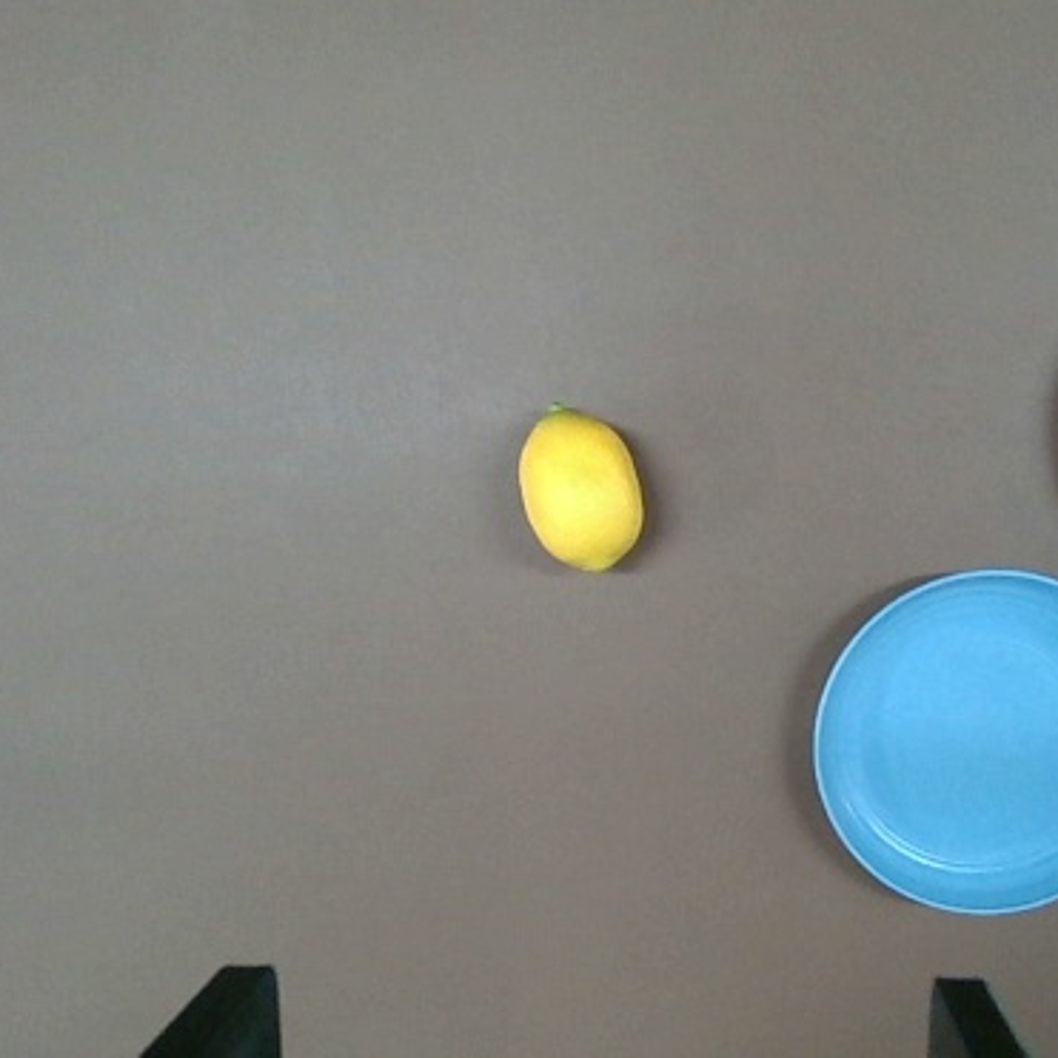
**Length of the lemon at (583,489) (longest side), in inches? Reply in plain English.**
In the real world, the longest dimension of the lemon at (583,489) is about 3.6 in.

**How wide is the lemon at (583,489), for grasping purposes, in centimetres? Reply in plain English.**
The width of the lemon at (583,489) is 6.0 cm.

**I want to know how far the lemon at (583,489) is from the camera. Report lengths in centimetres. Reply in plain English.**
The lemon at (583,489) appears at a camera distance of 57.2 cm.

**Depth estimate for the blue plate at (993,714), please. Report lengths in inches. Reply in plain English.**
From where the picture was taken, the blue plate at (993,714) is about 25.0 in away.

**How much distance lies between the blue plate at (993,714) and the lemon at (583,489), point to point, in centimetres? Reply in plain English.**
distance from the blue plate at (993,714) to the lemon at (583,489) is roughly 26.9 cm

